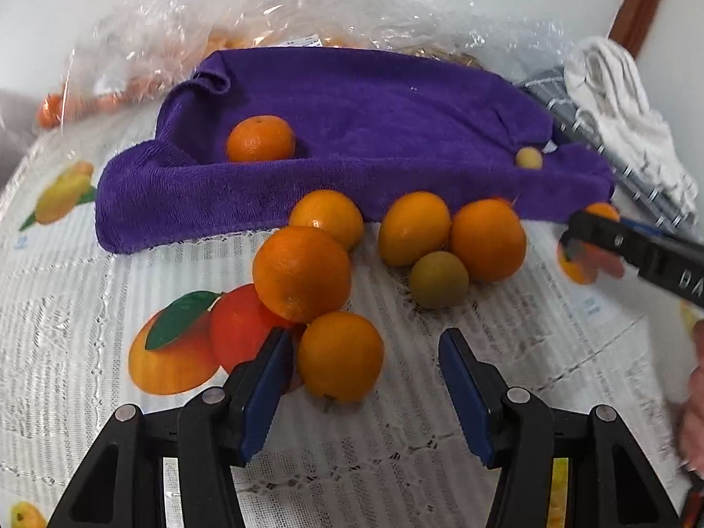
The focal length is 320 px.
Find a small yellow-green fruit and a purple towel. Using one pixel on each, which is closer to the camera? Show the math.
Small yellow-green fruit: pixel (437, 281), depth ≈ 13.3 cm
Purple towel: pixel (383, 125), depth ≈ 23.6 cm
Comparison: 13.3 < 23.6
Closer to the camera: small yellow-green fruit
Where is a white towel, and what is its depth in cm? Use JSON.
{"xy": [603, 81], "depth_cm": 29.5}
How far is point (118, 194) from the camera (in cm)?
11.8
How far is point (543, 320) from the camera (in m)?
0.15
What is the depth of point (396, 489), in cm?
9.3
